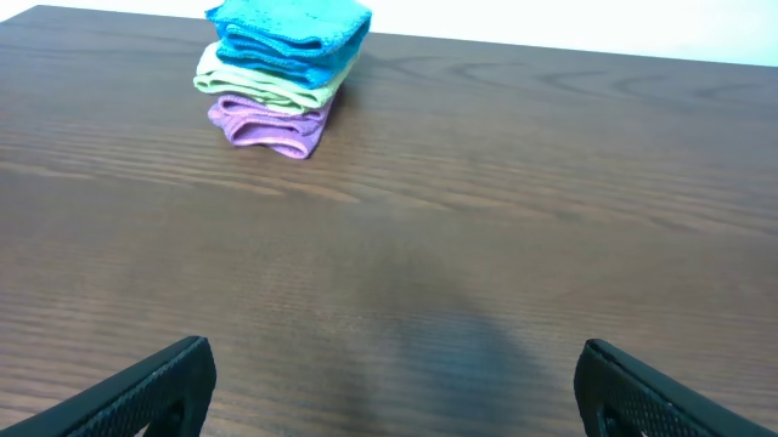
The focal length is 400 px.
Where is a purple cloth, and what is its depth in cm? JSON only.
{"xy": [255, 125], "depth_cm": 34.7}
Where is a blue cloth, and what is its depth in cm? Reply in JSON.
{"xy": [296, 38], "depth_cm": 31.3}
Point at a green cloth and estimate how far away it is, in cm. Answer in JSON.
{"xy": [220, 78], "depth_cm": 33.2}
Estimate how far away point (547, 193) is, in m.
0.34
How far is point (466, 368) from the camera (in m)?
0.23
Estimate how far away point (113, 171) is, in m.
0.32
